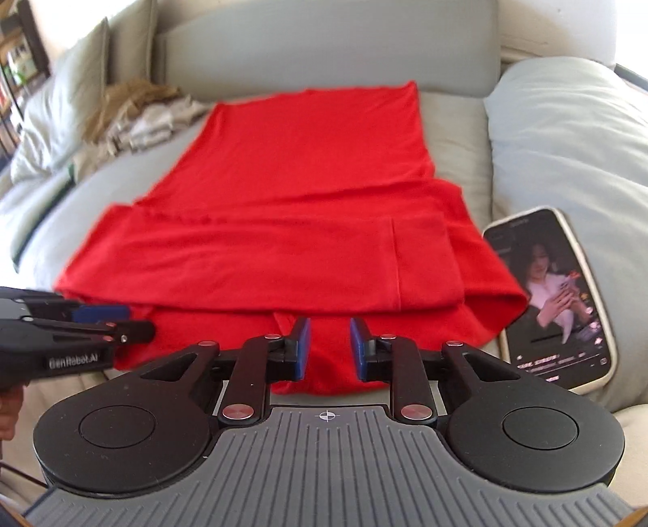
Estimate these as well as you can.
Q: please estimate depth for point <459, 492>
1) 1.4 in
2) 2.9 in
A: 1) 1.4 in
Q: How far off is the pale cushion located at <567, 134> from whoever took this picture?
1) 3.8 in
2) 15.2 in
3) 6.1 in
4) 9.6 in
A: 4) 9.6 in
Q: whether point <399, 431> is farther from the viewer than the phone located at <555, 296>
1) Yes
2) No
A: 2) No
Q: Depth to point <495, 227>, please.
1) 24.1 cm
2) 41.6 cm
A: 1) 24.1 cm
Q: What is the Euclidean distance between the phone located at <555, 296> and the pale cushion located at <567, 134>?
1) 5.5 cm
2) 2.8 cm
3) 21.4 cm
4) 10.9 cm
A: 3) 21.4 cm
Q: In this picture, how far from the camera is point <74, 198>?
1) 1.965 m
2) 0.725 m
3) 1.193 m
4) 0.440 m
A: 4) 0.440 m
